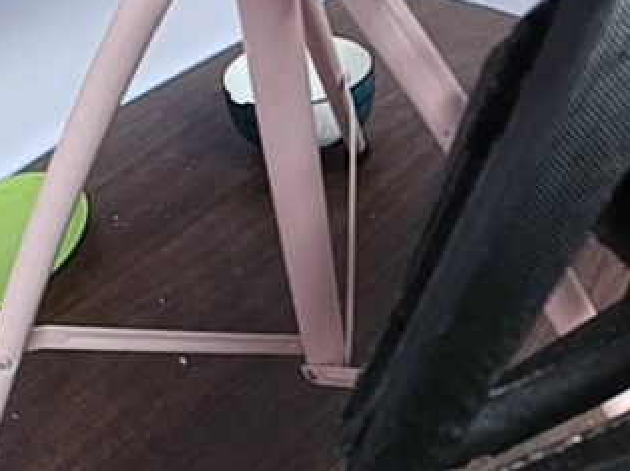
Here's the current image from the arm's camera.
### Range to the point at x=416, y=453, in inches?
roughly 3 in

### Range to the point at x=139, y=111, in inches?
roughly 24 in

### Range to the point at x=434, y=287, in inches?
roughly 3 in

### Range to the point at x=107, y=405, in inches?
roughly 14 in

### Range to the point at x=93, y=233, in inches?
roughly 19 in

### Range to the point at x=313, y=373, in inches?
roughly 12 in

